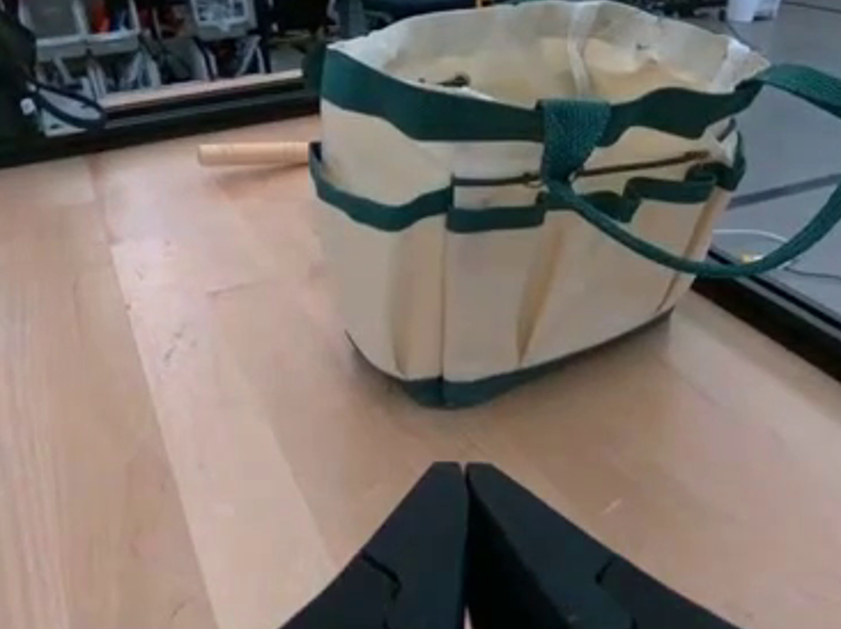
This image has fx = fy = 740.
(1) In this image, would the wooden handle be right or left of the bag at (527, 157)?
Solution: left
(2) Is a finger opening of 90 mm too small for the bag at (527, 157)?
Solution: yep
(3) Depth relative to the camera, the wooden handle vs the bag at (527, 157): closer or farther?
Solution: farther
